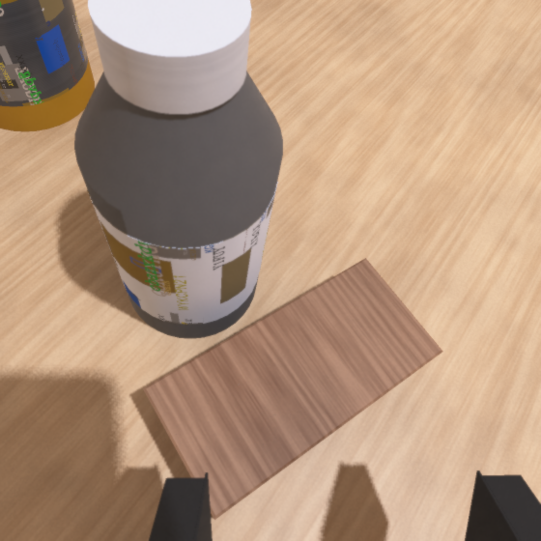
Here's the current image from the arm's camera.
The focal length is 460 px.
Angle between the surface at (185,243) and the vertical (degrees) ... 1
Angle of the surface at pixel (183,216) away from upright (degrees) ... 30
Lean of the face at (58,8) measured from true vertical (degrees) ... 0
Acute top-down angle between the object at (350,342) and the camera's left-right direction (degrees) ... 34
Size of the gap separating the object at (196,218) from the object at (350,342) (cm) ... 1.0
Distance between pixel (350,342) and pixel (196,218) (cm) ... 7.5
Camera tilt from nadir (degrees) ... 29
